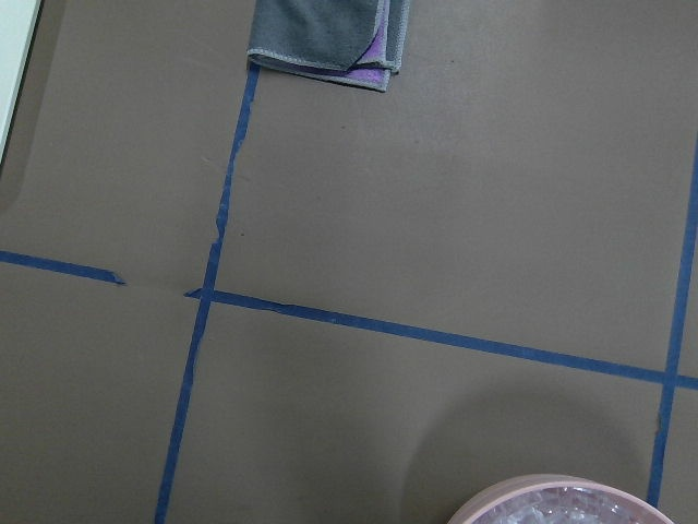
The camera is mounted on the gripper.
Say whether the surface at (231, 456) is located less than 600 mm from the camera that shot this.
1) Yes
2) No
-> 1
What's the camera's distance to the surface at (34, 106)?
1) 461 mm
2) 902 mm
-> 1
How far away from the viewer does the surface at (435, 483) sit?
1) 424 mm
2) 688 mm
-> 1
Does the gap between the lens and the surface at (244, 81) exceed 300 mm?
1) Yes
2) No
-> 1
